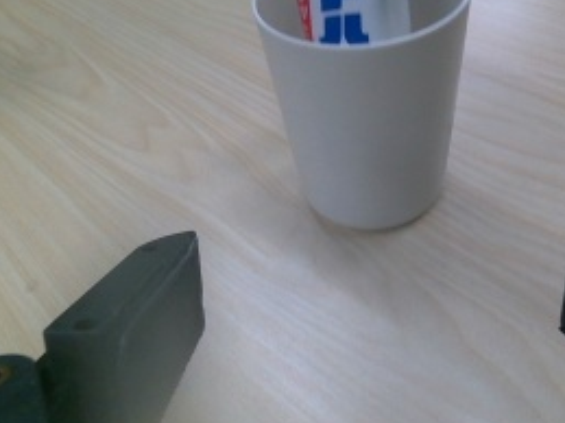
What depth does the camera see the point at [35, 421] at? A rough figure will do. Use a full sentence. Relative to the camera, the point at [35, 421] sits at a depth of 6 centimeters.
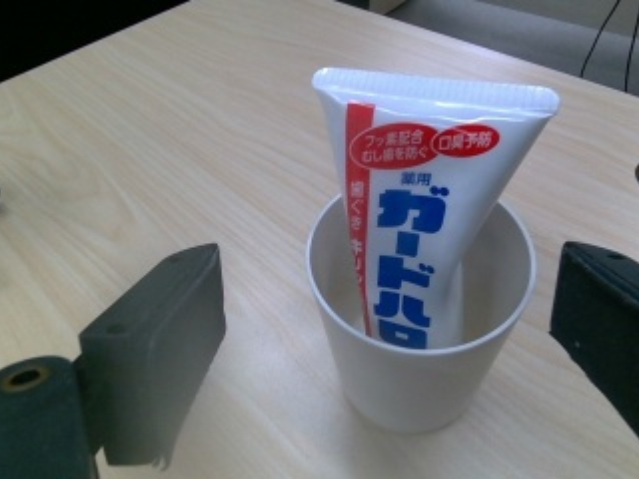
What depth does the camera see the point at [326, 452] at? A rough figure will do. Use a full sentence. Relative to the camera, the point at [326, 452] sits at a depth of 20 centimeters.
